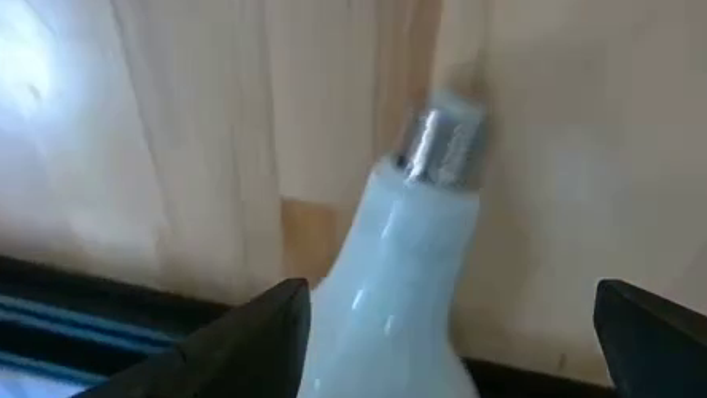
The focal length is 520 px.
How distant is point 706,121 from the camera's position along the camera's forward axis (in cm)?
12.6

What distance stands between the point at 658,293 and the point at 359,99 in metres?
0.124

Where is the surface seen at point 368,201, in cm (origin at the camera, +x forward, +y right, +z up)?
(14.4, 0.5, -0.1)

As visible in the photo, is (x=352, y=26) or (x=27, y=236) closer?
(x=352, y=26)

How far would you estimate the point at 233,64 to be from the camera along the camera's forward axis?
6.01 inches

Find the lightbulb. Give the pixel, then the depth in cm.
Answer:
(395,343), 15.3 cm

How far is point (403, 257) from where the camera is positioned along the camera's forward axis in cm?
14.2

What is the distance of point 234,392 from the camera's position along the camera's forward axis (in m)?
0.073

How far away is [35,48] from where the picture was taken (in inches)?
6.58

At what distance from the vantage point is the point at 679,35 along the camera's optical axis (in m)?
0.114

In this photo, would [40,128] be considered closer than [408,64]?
No

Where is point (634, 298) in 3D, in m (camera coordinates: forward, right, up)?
(0.088, 0.051, -0.018)

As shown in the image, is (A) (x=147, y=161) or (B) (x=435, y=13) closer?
(B) (x=435, y=13)

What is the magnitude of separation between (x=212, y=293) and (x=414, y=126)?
14.1cm

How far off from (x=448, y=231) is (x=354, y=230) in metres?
0.028

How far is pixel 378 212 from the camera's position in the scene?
141 millimetres

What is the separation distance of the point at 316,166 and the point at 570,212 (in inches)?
3.26

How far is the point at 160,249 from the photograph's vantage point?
224 mm
